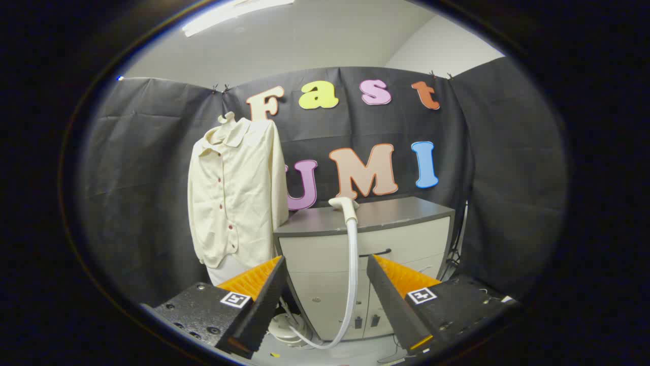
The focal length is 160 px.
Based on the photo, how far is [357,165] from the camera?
867 millimetres

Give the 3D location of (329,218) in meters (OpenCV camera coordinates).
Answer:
(-0.001, 0.122, 0.543)

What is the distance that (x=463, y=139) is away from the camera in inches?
30.57

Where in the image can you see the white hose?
(351,274)

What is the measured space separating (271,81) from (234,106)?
0.34m

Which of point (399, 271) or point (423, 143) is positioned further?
point (423, 143)

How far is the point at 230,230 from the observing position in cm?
47.0

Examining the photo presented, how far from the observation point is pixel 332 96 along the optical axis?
86.3 centimetres

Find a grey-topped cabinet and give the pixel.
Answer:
(401, 231)

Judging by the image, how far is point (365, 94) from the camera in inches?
33.46

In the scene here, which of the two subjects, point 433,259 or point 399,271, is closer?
point 399,271

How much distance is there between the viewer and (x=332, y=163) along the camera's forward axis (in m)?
0.88

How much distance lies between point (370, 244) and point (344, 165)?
1.833ft

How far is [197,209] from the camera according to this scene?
1.548ft

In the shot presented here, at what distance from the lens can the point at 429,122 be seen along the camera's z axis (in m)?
0.82

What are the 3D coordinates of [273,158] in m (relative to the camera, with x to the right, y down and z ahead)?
(-0.184, -0.106, 0.507)

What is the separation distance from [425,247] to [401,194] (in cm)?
50.7

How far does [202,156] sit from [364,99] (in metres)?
0.93

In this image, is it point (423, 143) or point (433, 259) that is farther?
point (423, 143)
